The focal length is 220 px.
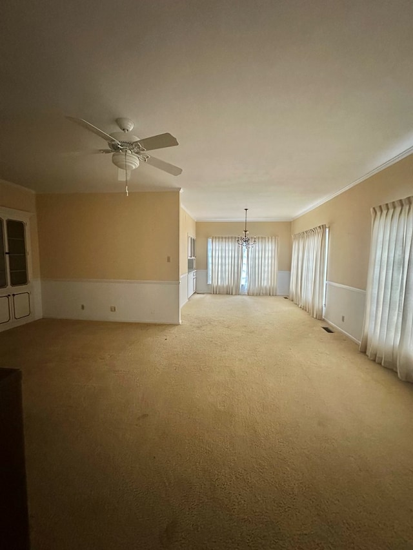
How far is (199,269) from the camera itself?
7852 millimetres

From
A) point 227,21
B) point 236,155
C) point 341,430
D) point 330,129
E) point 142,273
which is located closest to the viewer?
point 227,21

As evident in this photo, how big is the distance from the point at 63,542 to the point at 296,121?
10.6ft

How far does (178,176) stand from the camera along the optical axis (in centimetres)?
354

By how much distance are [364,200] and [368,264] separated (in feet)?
3.32

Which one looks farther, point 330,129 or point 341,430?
point 330,129

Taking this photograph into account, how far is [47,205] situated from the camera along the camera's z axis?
14.9 ft

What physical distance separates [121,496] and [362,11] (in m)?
2.94

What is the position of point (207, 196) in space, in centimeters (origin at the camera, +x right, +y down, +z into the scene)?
(2, -166, 473)

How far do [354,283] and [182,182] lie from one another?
131 inches

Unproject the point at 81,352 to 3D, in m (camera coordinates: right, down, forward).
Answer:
(-1.77, 1.10, 3.15)

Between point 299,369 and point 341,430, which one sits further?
point 299,369

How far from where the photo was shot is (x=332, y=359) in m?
3.04

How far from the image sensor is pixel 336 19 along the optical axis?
1173mm

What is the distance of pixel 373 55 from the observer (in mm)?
1375

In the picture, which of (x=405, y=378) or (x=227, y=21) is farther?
(x=405, y=378)

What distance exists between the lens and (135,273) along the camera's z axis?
14.7 ft

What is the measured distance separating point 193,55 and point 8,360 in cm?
380

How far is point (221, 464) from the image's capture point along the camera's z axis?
1501 mm

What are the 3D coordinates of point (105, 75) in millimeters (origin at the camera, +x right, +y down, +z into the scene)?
(-700, -1383, 1542)

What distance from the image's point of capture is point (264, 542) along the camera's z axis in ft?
3.58

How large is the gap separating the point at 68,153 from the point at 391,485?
165 inches

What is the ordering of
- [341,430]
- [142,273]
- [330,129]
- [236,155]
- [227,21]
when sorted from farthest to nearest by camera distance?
[142,273] → [236,155] → [330,129] → [341,430] → [227,21]
